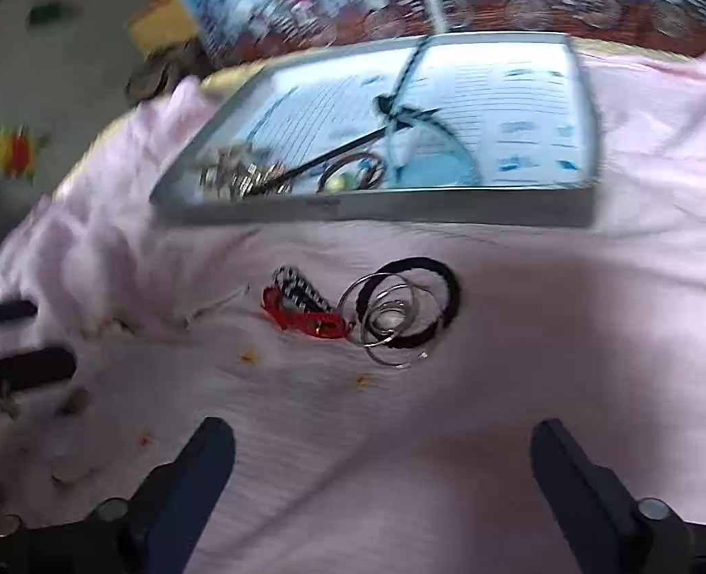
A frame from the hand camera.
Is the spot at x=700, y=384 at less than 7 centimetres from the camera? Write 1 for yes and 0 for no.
0

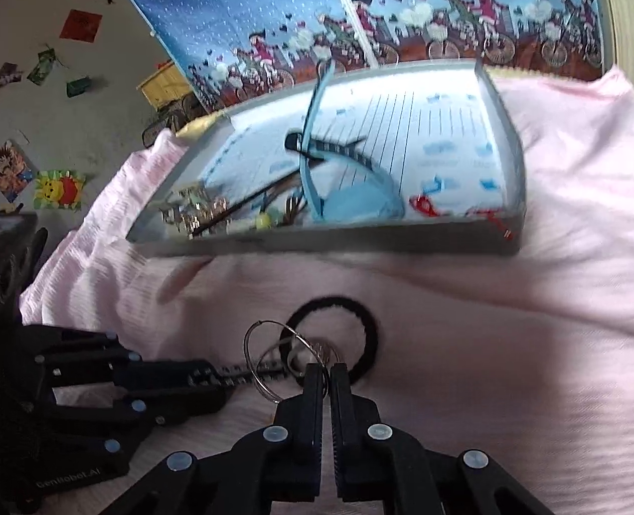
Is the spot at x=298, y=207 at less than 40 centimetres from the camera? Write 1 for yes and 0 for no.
1

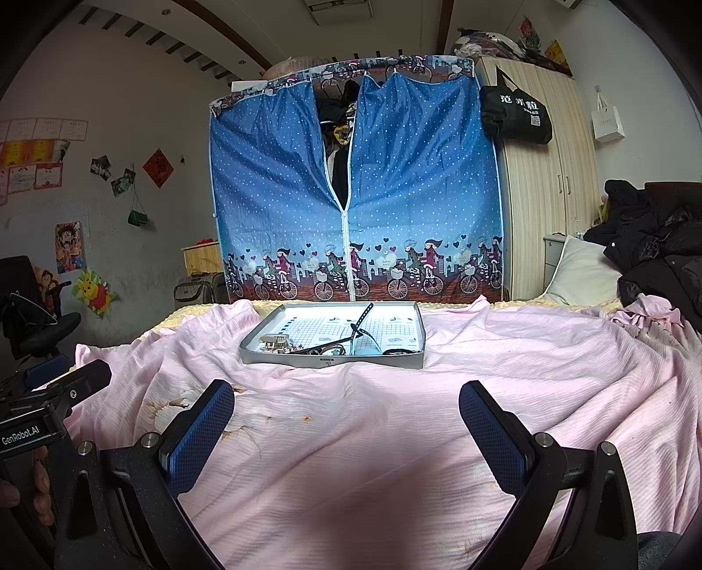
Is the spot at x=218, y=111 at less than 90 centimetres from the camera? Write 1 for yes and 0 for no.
0

